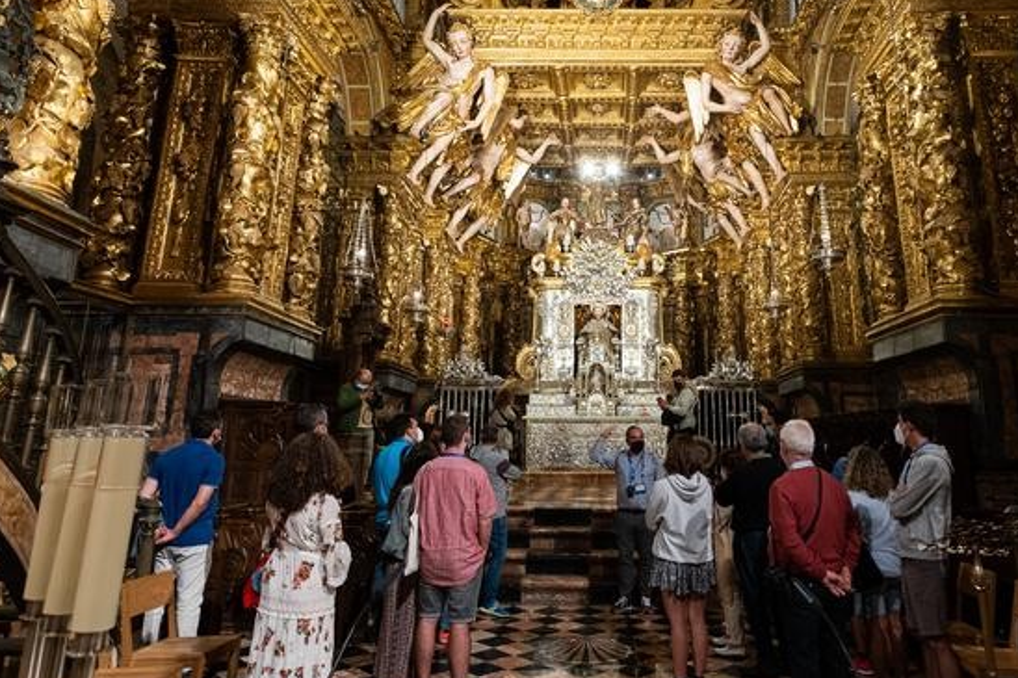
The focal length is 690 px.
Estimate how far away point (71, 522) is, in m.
1.48
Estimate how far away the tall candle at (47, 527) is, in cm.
154.8
